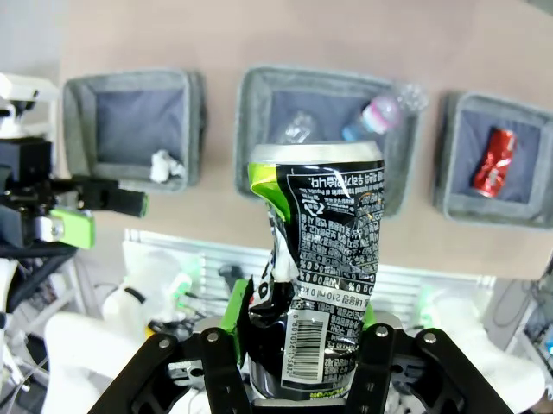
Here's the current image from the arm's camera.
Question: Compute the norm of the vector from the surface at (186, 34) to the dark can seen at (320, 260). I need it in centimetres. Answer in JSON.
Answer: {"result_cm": 58}

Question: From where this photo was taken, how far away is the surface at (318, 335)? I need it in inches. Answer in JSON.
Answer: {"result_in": 4}

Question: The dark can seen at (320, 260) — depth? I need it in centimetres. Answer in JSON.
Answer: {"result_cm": 10}

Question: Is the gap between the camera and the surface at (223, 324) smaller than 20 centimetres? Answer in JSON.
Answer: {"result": true}

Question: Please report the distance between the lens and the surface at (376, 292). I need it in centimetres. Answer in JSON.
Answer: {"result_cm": 79}

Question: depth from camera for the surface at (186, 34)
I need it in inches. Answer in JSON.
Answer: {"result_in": 20}

